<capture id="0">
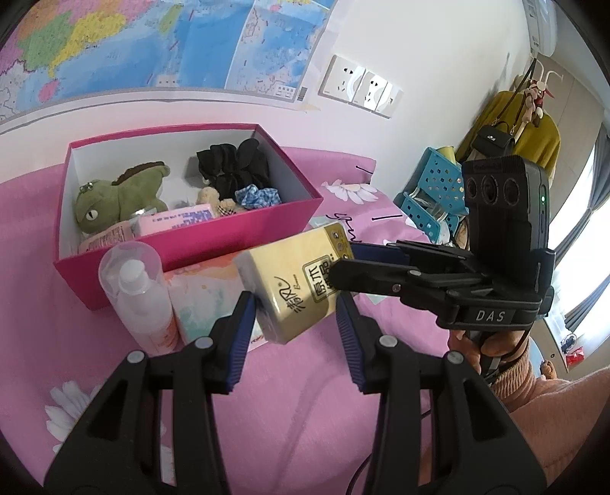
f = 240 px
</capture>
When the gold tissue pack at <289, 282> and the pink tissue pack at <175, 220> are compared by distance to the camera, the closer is the gold tissue pack.
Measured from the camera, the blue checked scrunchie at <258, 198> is 25.3 centimeters away.
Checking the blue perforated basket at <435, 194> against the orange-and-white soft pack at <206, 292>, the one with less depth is the orange-and-white soft pack.
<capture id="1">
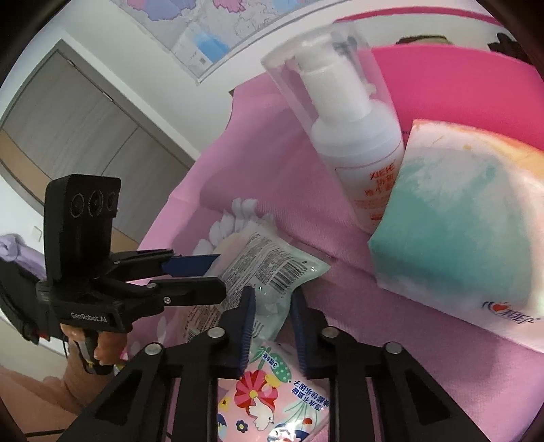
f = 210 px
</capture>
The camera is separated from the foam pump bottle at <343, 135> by 6.9 centimeters.
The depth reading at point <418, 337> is 7.3 centimeters.
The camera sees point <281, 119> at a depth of 27.5 centimeters.
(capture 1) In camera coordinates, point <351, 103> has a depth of 6.1 centimeters.
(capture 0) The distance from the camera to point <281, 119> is 37.9 centimeters.
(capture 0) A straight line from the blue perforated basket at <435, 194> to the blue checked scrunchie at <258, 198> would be 76.2 centimeters long.
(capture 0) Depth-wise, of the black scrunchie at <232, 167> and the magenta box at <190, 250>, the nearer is the magenta box.
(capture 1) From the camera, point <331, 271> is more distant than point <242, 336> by 3.5 centimeters.
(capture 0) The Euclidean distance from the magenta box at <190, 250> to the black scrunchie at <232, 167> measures 14.3 centimeters.
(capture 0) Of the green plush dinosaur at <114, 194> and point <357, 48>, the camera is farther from point <357, 48>.
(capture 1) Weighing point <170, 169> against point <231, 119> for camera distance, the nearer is point <231, 119>.
